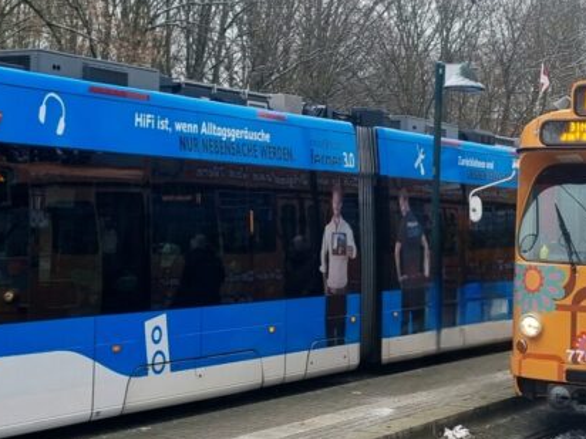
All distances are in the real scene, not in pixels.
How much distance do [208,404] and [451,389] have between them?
2.74 meters

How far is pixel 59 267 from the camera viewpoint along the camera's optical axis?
9862 mm

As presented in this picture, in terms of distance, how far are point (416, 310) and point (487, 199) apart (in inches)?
115

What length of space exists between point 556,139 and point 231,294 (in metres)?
3.55

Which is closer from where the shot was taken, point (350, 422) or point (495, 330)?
point (350, 422)

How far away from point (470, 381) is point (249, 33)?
63.1ft

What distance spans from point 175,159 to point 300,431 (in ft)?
9.20

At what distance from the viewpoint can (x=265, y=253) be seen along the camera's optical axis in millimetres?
12411

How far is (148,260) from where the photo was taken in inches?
425

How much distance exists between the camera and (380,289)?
575 inches

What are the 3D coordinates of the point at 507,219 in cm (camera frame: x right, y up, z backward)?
(329, 0, -1811)

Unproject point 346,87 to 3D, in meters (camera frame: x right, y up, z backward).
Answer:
(1.53, 3.80, -33.72)

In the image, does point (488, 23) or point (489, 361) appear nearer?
point (489, 361)

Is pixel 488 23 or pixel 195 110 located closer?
pixel 195 110

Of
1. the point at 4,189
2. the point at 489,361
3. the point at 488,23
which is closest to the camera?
the point at 4,189

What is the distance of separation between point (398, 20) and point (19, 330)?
26858mm

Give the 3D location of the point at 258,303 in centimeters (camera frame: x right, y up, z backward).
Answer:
(-36, -86, -1227)

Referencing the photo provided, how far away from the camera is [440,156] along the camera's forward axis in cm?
1561

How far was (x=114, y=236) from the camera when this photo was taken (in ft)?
34.3

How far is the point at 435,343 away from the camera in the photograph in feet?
52.0

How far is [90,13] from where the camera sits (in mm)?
25882

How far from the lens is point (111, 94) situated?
10581 millimetres

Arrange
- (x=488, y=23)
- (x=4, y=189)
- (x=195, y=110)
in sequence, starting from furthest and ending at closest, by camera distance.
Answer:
(x=488, y=23) → (x=195, y=110) → (x=4, y=189)
